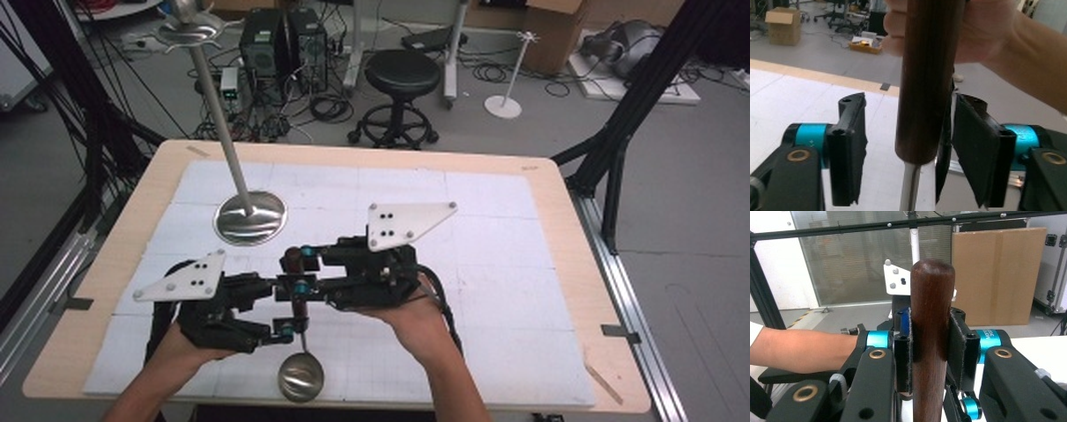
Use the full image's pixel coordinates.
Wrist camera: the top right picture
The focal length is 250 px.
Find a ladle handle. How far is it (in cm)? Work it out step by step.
Position in the image: (929, 68)
Opposite edges: (903, 60), (952, 66)
Apparent size = √((952 - 903)² + (66 - 60)²) = 49 px
Real size ≈ 1.7 cm
Distance from the camera = focal length × real size / apparent size = 250 × 1.7 / 49 = 8.7 cm
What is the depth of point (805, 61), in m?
2.553
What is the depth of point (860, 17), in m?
4.089
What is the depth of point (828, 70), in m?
2.416
